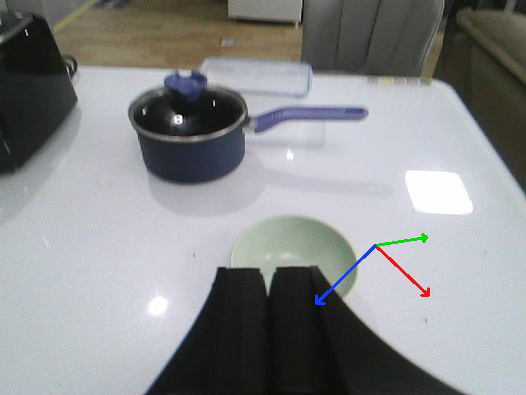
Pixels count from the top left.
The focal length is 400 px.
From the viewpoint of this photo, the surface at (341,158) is 660 millimeters away.
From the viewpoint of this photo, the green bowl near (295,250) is 495 millimeters away.
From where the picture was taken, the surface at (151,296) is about 458 millimeters away.
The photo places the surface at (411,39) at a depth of 1425 millimeters.
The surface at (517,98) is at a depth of 1239 millimeters.
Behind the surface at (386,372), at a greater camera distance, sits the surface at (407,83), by 795 millimeters.
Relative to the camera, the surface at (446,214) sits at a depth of 566 millimeters.
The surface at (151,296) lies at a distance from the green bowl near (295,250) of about 177 millimeters.
